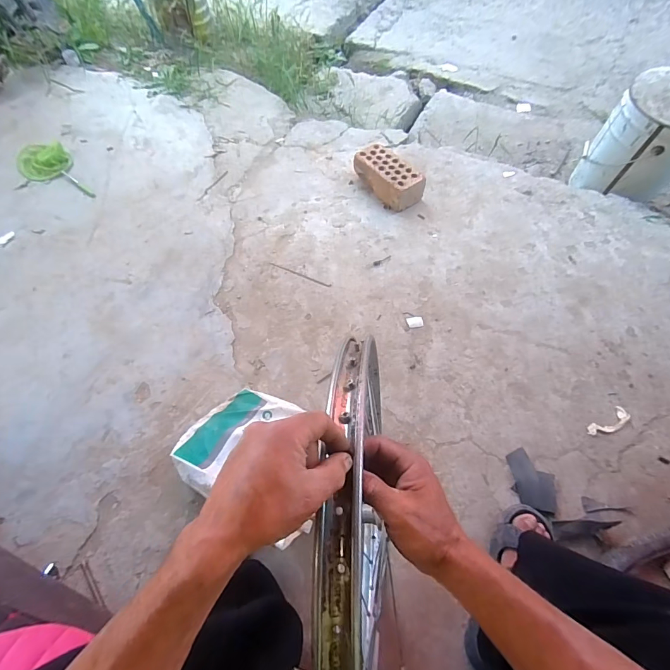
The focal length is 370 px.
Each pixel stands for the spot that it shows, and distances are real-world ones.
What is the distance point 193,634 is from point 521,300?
99.0 centimetres

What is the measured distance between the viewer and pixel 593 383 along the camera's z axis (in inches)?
34.40

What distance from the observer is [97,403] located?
89.4 cm

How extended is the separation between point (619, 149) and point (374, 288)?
34.70 inches

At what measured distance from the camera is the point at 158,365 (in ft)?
3.06

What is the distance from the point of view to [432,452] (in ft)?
2.67

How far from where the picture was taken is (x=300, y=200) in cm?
120.3

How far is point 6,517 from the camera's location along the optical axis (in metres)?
0.79

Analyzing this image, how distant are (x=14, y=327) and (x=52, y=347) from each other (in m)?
0.14

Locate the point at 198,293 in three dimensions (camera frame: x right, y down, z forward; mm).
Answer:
(-378, -114, 1030)

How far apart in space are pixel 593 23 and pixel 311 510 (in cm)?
271.2

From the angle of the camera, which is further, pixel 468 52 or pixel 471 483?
pixel 468 52

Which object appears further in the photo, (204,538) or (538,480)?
(538,480)

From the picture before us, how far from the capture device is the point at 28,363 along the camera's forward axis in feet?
3.06

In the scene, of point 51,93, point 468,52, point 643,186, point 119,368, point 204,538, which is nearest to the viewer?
point 204,538

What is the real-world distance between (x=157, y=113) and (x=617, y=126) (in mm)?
1570

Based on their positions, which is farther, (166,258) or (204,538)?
(166,258)

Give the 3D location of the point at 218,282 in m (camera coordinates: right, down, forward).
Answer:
(-0.328, -0.147, 1.047)

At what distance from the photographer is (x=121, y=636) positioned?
230 millimetres

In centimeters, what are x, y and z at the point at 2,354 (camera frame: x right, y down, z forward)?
(-84.2, 5.0, 94.4)

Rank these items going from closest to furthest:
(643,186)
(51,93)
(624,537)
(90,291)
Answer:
(624,537) → (90,291) → (643,186) → (51,93)

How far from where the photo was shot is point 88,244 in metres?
1.12

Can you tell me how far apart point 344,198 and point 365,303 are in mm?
410
